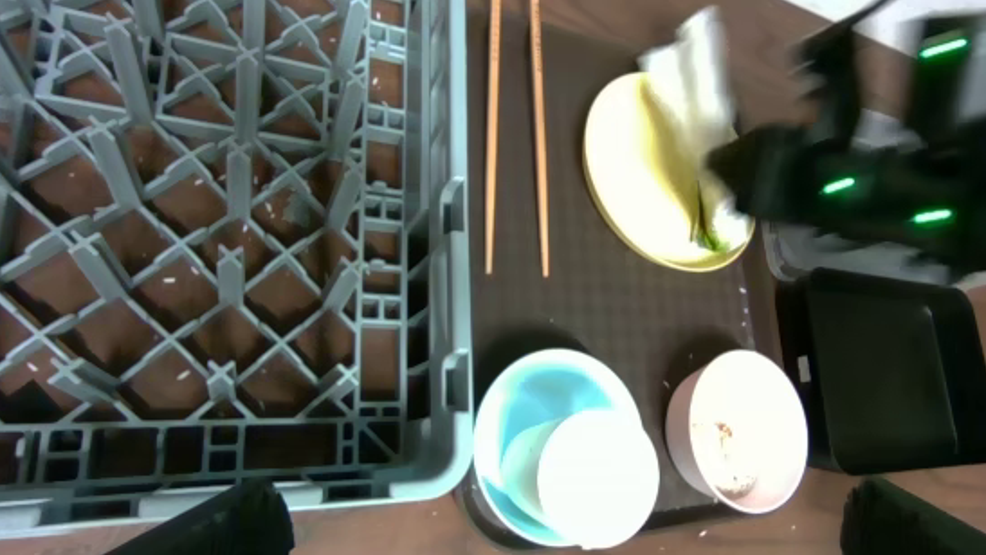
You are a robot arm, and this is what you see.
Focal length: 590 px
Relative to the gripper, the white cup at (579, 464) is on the right.
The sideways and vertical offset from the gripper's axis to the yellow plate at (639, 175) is 7 centimeters to the right and 5 centimeters down.
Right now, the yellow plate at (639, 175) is 44 centimeters from the gripper tips.
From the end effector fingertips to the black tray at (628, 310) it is 38 centimeters.
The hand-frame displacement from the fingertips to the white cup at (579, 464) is 1 centimeter to the right, 15 centimeters down and 18 centimeters forward.
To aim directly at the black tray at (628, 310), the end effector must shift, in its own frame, down.
